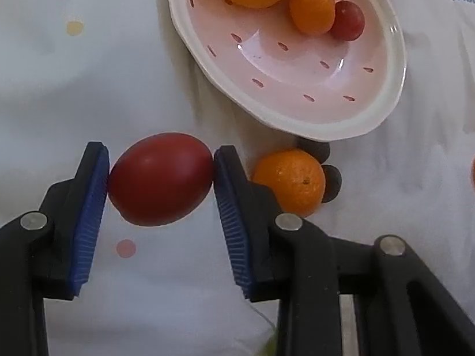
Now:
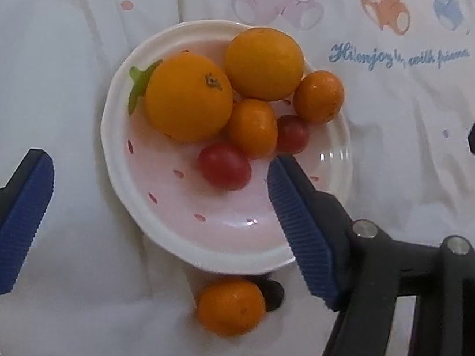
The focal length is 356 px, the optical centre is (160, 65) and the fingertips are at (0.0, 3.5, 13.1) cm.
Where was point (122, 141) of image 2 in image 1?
out of view
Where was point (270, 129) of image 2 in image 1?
[329, 4]
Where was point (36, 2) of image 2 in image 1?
out of view
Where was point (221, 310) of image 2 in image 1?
[281, 176]
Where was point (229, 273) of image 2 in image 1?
[291, 133]
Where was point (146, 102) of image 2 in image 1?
out of view
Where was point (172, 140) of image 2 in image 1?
[231, 5]
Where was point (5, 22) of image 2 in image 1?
out of view
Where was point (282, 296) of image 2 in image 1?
[340, 181]
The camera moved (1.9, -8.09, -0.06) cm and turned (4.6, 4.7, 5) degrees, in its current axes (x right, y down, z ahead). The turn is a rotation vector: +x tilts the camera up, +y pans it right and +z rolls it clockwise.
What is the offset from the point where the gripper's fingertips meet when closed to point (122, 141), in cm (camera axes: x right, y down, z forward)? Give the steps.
Match in image 1: out of view, so can't triangulate
Estimated depth ≈ 23.1 cm
Right of the camera ≈ -2.5 cm
Down from the camera ≈ 5.1 cm
Offset = (right, down, depth) - fingertips = (-2.5, 5.1, 23.1) - (0.0, 3.5, 13.1) = (-2.5, 1.6, 10.0) cm
Between the fingers? no
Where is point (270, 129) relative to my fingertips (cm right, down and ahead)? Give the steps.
Match in image 1: (329, 4)
Lens distortion: too large to triangulate
Estimated depth ≈ 24.2 cm
Right of the camera ≈ 7.8 cm
Down from the camera ≈ 4.6 cm
Offset = (right, down, depth) - fingertips = (7.8, 4.6, 24.2) - (0.0, 3.5, 13.1) = (7.8, 1.1, 11.1) cm
Between the fingers? no
